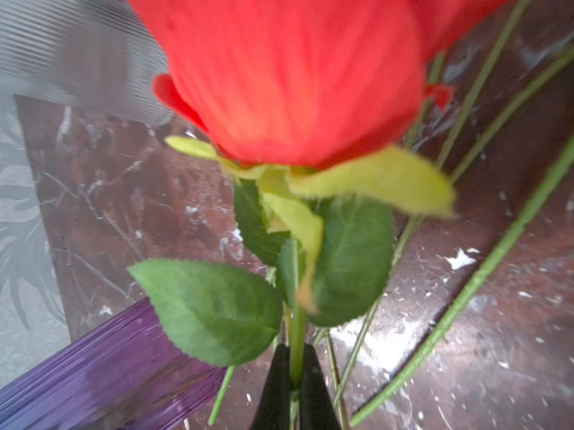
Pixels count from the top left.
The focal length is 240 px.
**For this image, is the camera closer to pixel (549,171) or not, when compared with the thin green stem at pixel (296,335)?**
no

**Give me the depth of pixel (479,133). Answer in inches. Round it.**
5

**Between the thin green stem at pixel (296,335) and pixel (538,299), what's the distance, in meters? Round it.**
0.12

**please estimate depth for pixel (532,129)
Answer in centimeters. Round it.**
11

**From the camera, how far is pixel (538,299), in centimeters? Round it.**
11

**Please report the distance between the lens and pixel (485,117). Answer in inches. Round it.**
5

